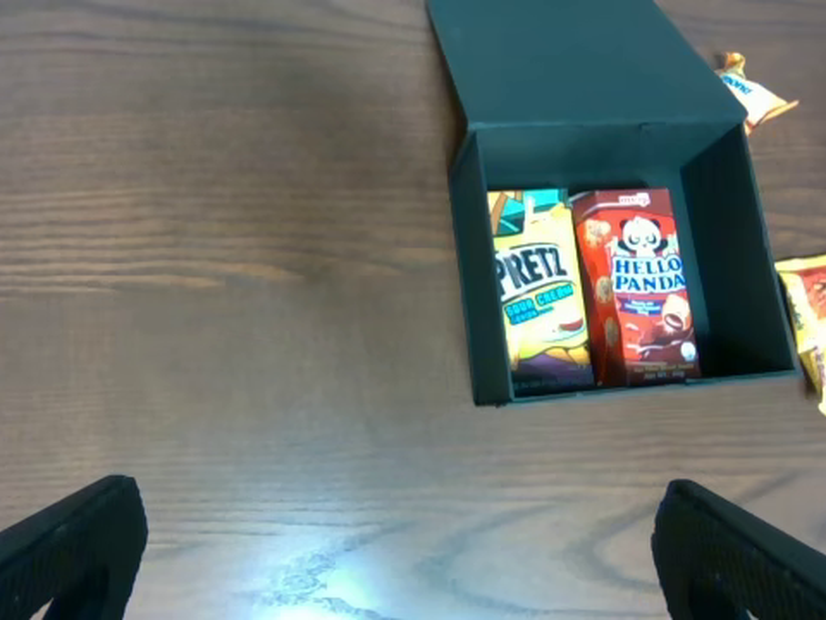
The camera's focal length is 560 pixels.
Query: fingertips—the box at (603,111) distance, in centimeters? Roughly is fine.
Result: 37
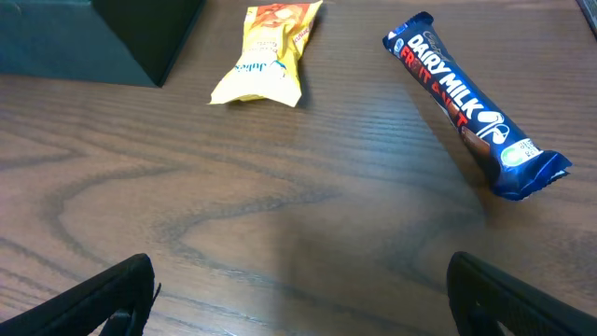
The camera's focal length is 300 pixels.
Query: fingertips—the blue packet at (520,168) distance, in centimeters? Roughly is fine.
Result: 14
